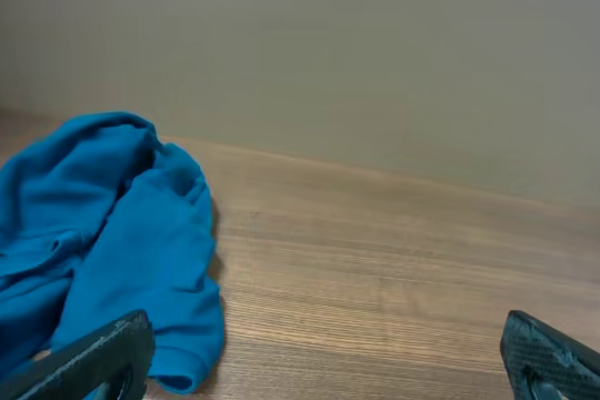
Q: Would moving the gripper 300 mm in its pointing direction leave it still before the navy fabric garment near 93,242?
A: No.
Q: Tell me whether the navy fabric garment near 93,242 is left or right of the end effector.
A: Left.
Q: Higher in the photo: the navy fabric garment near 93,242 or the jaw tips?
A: The navy fabric garment near 93,242.
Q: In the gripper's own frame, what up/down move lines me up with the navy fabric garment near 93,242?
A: Down 91 mm.
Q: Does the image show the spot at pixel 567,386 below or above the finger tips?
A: Below.
